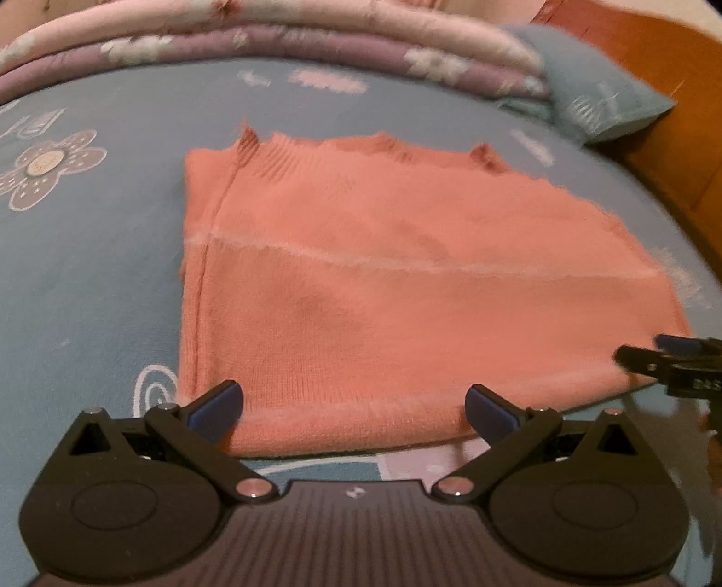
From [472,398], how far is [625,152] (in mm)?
1068

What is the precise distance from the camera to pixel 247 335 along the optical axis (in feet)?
0.522

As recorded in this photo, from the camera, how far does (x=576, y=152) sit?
0.670 meters

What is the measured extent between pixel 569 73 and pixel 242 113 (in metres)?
0.890

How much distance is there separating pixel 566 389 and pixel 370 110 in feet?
1.429

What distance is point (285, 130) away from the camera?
0.346 m

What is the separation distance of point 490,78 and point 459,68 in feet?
0.307

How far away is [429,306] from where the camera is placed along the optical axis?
20.1 cm

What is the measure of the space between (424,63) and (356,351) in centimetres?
77.8

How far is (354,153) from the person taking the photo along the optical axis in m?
0.301

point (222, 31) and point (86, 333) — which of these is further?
point (222, 31)

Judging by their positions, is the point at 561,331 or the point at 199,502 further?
the point at 561,331

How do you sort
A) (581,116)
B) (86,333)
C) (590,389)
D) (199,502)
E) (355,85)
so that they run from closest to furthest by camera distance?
1. (199,502)
2. (86,333)
3. (590,389)
4. (355,85)
5. (581,116)

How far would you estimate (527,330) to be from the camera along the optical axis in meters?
0.208

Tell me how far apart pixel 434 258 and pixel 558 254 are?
5.04 inches

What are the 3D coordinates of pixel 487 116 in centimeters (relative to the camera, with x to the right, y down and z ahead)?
(26.4, -37.0, 61.5)

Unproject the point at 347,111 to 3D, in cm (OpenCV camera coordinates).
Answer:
(-1.7, -25.0, 42.6)

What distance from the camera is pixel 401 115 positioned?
463mm

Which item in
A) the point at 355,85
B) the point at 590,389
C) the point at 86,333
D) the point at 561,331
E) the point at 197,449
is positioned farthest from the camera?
the point at 355,85

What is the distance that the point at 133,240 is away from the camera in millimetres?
194

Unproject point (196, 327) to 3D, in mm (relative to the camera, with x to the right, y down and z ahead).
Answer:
(-77, 15, 147)

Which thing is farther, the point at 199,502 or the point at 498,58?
the point at 498,58

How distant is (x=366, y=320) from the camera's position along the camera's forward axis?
18.4 cm
